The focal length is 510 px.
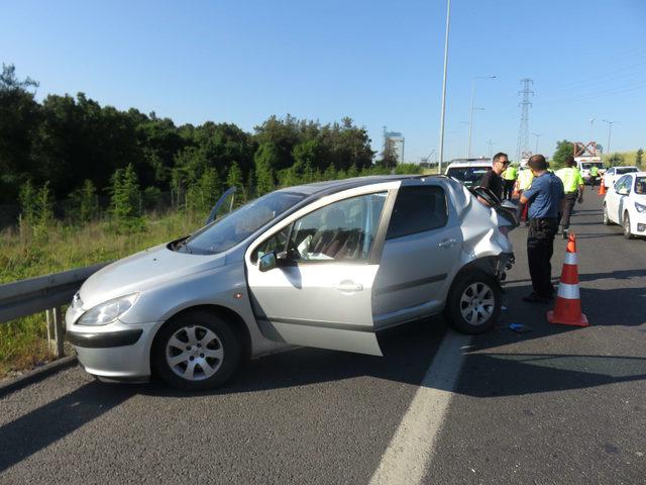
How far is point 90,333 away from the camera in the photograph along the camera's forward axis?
3.62 metres

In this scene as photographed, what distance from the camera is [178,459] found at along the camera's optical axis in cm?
299

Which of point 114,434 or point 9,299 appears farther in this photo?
point 9,299

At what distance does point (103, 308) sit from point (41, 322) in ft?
6.90

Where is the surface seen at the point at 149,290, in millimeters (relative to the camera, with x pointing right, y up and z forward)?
(-1241, -344, 3652)

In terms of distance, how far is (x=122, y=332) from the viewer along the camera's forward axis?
3.56m

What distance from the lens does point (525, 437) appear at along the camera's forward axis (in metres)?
3.17

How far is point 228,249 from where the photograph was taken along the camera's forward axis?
161 inches

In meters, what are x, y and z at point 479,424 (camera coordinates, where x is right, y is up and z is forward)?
(1.02, -1.19, 3.32)

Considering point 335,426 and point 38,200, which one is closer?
point 335,426

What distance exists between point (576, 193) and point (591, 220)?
196 inches

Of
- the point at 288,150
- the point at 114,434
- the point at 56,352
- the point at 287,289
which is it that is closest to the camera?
the point at 114,434

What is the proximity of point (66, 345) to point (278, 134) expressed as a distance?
64684 millimetres

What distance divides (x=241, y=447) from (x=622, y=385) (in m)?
2.91

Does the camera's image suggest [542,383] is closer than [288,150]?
Yes

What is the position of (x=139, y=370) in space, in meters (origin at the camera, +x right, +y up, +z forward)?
(-1.32, -0.92, 3.66)

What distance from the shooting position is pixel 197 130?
60.8 metres

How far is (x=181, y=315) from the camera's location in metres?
3.76

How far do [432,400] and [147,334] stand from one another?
210 cm

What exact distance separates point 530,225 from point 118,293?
16.4ft

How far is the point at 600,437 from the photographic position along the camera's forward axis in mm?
3166

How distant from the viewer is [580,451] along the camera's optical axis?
9.87ft

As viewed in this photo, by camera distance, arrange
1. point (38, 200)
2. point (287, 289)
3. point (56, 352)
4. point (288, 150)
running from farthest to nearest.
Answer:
point (288, 150)
point (38, 200)
point (56, 352)
point (287, 289)
